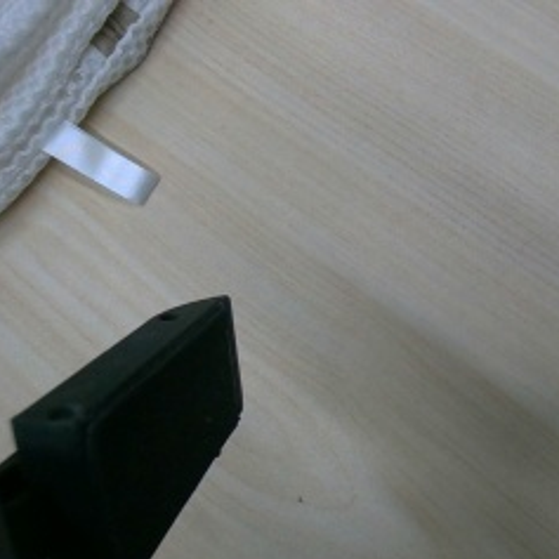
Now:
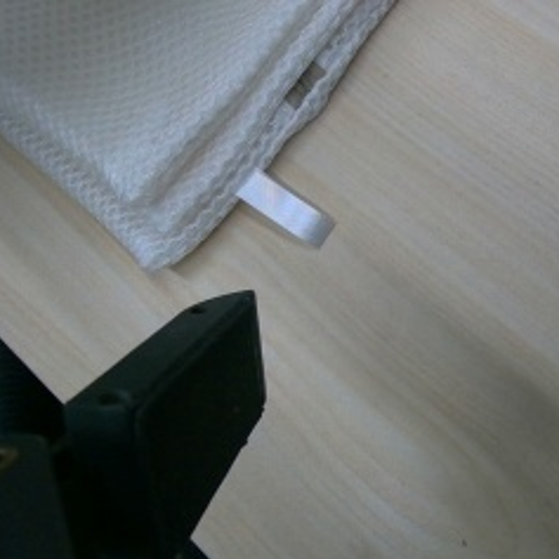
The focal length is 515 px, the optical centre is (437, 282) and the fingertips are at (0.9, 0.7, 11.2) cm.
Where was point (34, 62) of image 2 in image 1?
out of view
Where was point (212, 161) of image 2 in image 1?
[7, 112]
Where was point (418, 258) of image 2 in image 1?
[248, 210]
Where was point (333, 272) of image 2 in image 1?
[158, 229]
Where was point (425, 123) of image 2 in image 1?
[252, 69]
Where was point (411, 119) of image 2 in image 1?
[237, 65]
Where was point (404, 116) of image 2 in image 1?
[231, 63]
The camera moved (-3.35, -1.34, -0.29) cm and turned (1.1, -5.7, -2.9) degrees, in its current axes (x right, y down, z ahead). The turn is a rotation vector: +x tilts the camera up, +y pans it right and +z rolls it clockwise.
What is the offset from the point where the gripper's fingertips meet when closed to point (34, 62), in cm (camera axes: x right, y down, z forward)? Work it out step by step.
In image 1: out of view, so can't triangulate
Depth ~ 18.4 cm
Right of the camera ~ -14.6 cm
Down from the camera ~ -8.0 cm
From the fingertips = (right, down, depth) - fingertips = (-14.6, -8.0, 18.4) - (0.9, 0.7, 11.2) = (-15.5, -8.7, 7.2) cm
Is that point where the fingertips would close? no
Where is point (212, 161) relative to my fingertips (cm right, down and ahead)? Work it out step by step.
In image 1: (7, 112)
Lens distortion: small
Corrected for the turn = (7, 112) rotated by (-1.1, 5.7, 2.9) degrees = (98, 116)
Disparity in x = 98 - 212 = -114 px
Pixels from centre = 98 - 437 = -339 px
Depth = (focal length * move right - pixels from centre * move ahead) / disparity = (515 * (-3.35) - (-339) * (-0.29)) / (-114) = (-1725.25 - 98.31) / (-114) = -1823.56 / (-114) = 16.0 cm
Right of the camera = (x - centre x) * depth / focal length = (212 - 437) * 16.0 / 515 = -7.0 cm
Down from the camera = (y - centre y) * depth / focal length = (161 - 282) * 16.0 / 515 = -3.8 cm
From the fingertips = (right, down, depth) - fingertips = (-7.0, -3.8, 16.0) - (0.9, 0.7, 11.2) = (-7.9, -4.5, 4.8) cm
Is that point where the fingertips would close? no
